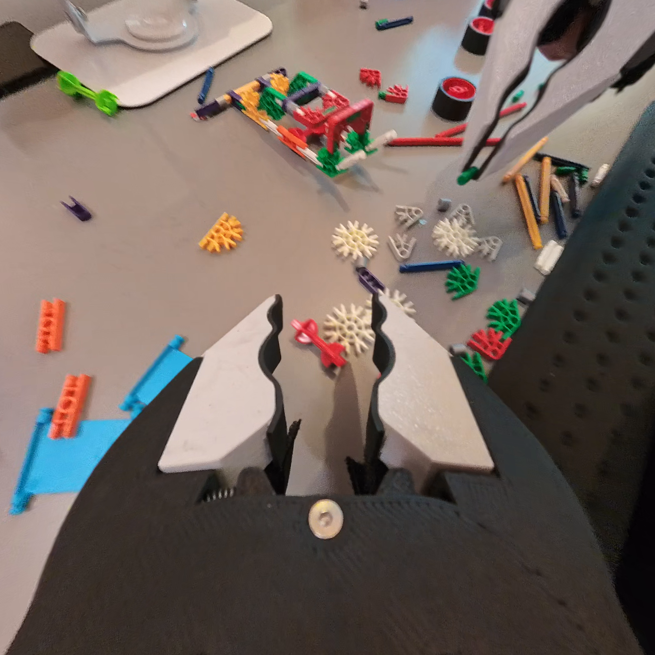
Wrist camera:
closer one? the surface at (x=209, y=335) / the surface at (x=124, y=146) -> surface at (x=209, y=335)
From where this photo was taken, how far away is the surface at (x=70, y=29) in mm? Number only. -> 307
is the surface at (x=630, y=561) closer than 300 millimetres to the camera -> yes
Which is farther from the spot the photo was taken from, the surface at (x=376, y=51) or the surface at (x=3, y=132)? -> surface at (x=376, y=51)
How far is the surface at (x=147, y=348) from me, looking through this camera in mm? Number only. -> 194
what is distance between the surface at (x=376, y=51) and the surface at (x=124, y=146)
Give it in mm. Number only. -> 313
